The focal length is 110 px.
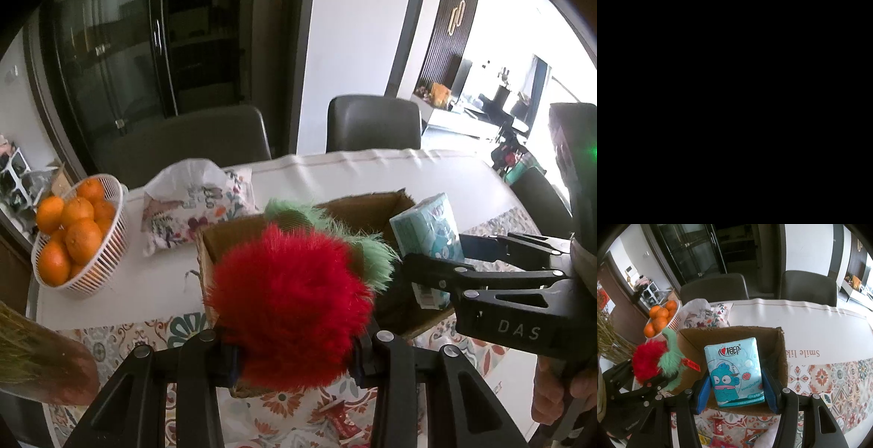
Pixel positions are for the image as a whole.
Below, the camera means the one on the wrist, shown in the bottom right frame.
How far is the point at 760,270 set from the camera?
47.02 inches

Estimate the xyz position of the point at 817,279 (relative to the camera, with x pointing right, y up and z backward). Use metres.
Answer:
(0.417, 0.323, -0.351)

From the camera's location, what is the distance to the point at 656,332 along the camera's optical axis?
1.245 ft

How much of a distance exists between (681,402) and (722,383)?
0.047 meters

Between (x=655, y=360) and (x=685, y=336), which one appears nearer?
(x=655, y=360)

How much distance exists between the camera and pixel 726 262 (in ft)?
3.550

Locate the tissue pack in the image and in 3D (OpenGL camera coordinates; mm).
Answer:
(735,372), at (-1, -28, -99)

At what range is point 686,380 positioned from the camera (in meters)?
0.259

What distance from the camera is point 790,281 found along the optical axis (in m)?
0.393

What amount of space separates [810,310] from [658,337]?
0.684 m

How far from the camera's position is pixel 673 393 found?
184 millimetres

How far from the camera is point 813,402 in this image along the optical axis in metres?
0.055

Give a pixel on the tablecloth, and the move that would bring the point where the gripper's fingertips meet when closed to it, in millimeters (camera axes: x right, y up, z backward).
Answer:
[804,353], offset (218, 0, -165)

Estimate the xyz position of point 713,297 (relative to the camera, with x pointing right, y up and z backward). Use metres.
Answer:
(-0.117, 0.221, -0.485)

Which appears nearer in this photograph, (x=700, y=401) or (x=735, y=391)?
(x=700, y=401)

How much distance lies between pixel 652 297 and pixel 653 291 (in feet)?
0.323

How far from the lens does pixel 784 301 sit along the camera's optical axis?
0.414 metres

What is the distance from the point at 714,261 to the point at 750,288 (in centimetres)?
75.2

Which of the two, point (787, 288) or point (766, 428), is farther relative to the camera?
point (787, 288)
